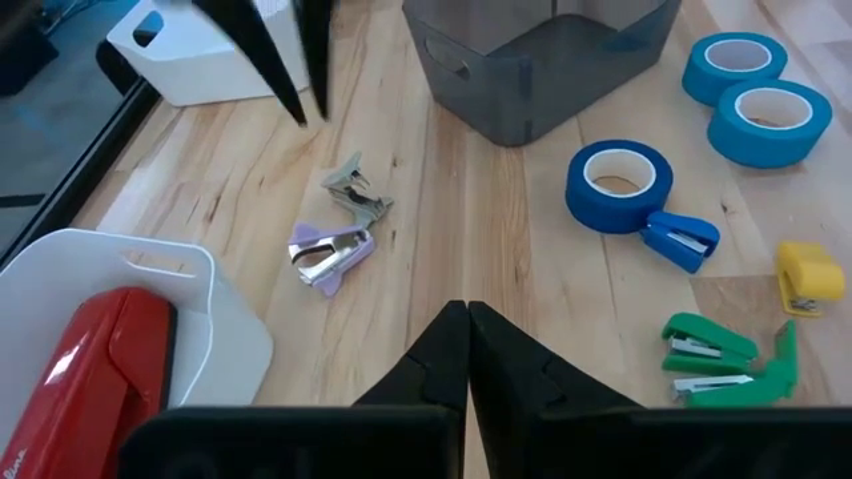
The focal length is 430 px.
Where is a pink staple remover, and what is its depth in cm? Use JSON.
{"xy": [341, 246], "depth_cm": 28.9}
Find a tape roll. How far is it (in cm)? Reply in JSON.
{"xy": [610, 212], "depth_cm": 26.1}
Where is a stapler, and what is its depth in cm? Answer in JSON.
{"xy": [101, 386], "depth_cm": 22.4}
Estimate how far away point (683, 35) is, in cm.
38.0
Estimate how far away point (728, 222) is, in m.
0.26
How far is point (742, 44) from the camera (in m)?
0.32
